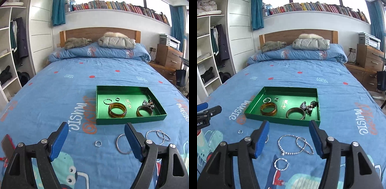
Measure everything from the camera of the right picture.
[request] Depth check: is the spot at (x=301, y=158) in front of the spot at (x=235, y=35) from the camera's point of view? Return a boolean.
[reply] true
[request] Depth check: is the spot at (x=302, y=63) in front of the spot at (x=275, y=37) from the camera's point of view? Return a boolean.
[reply] true
[request] Depth check: is the spot at (x=280, y=108) in front of the spot at (x=252, y=66) from the camera's point of view? Return a boolean.
[reply] true
[request] Tell me the distance from the camera to the spot at (x=296, y=77). Measure in metres.
[reply] 0.665
[request] dist the spot at (x=235, y=35) to the spot at (x=302, y=63)? Measure in metres.
[reply] 1.376
[request] how far is the spot at (x=252, y=66) from the spot at (x=301, y=158) in real life
Measure in metres.
[reply] 1.239
